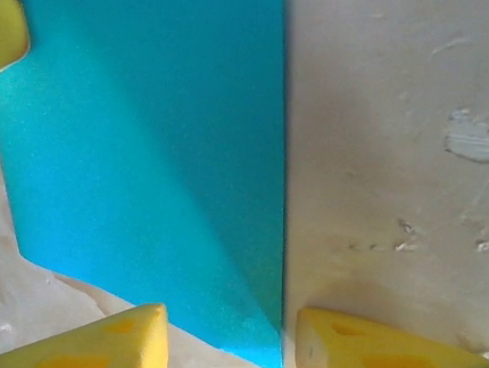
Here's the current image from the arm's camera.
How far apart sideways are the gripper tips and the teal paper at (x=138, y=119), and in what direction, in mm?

left: 22 millimetres

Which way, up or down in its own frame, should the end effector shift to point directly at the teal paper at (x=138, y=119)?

up

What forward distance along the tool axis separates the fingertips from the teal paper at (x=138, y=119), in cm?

2.5 centimetres

